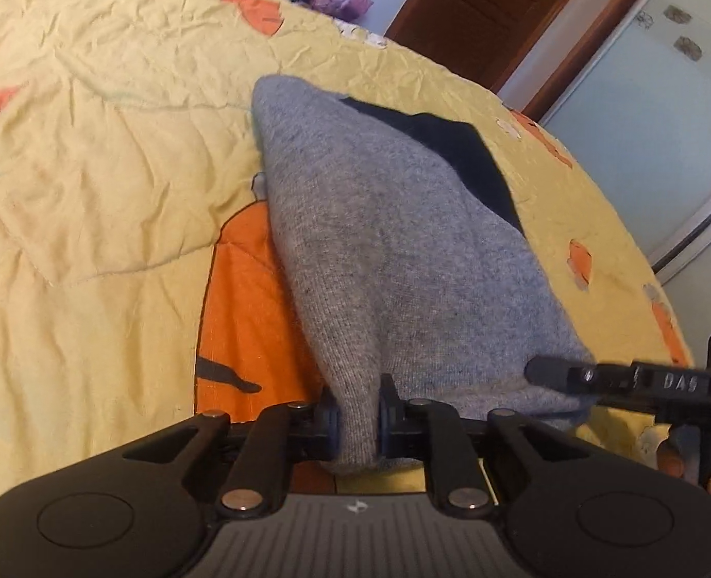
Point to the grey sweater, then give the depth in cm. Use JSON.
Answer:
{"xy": [392, 260], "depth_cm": 18.4}

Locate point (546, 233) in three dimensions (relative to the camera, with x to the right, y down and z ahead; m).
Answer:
(0.210, -0.062, 0.384)

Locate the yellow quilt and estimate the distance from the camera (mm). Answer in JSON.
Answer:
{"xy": [78, 182], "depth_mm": 158}

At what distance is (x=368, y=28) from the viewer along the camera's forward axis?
6.328 feet

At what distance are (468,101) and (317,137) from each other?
46.4 centimetres

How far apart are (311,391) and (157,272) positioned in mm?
87

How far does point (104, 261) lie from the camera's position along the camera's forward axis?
14.6 centimetres

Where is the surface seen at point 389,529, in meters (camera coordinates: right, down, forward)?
(0.005, 0.038, 0.052)

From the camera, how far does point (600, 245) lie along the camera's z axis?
0.475m

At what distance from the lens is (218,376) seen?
14.3 centimetres

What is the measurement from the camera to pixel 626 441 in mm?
249

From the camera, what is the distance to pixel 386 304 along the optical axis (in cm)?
17.4

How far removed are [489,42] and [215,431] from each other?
2687mm

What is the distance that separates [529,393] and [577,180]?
1.980 ft

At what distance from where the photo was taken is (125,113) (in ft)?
0.668

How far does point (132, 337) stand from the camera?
0.442 ft

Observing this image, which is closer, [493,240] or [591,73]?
[493,240]

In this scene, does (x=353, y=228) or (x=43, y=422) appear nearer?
(x=43, y=422)

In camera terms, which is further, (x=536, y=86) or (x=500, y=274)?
(x=536, y=86)
